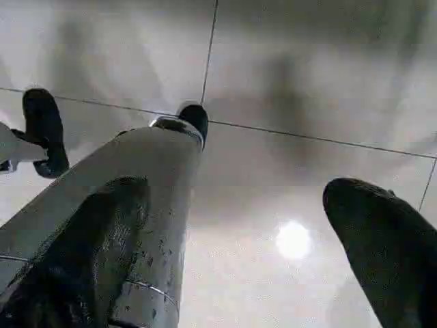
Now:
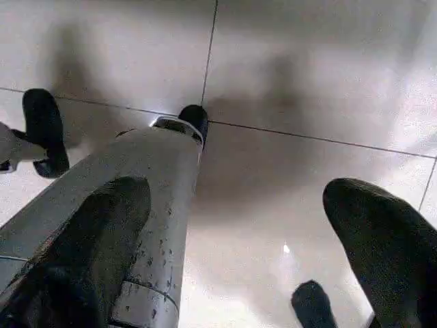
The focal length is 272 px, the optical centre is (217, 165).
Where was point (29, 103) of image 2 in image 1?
[28, 103]
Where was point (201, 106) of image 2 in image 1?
[201, 106]
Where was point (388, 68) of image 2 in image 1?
[388, 68]
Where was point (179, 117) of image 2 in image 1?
[179, 117]
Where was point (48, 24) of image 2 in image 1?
[47, 24]
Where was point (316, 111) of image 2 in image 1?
[316, 111]
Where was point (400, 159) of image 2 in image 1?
[400, 159]
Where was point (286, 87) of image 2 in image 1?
[286, 87]
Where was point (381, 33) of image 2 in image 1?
[381, 33]
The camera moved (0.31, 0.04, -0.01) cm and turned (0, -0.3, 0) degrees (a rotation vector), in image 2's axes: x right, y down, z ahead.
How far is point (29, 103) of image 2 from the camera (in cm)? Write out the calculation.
Match in image 1: (28, 103)
Lens distortion: small
Corrected for the turn = (28, 103) rotated by (0, 0.3, 0) degrees = (30, 103)
Disparity in x = 30 − 29 = 1 px, too small to triangulate
Estimated depth ≈ 53.5 cm
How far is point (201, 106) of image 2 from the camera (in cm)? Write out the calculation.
Match in image 1: (201, 106)
Lens distortion: small
Corrected for the turn = (201, 106) rotated by (0, 0.3, 0) degrees = (202, 106)
Disparity in x = 202 − 201 = 1 px, too small to triangulate
Estimated depth ≈ 54.7 cm
